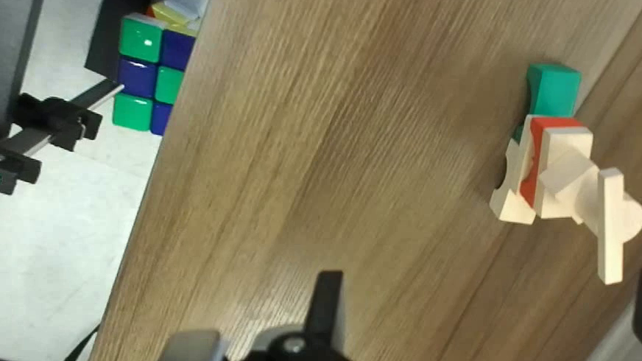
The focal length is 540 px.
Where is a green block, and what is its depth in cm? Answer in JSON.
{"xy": [554, 90], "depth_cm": 39.3}
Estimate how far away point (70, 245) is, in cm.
122.7
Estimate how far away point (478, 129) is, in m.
0.43
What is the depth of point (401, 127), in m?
0.42
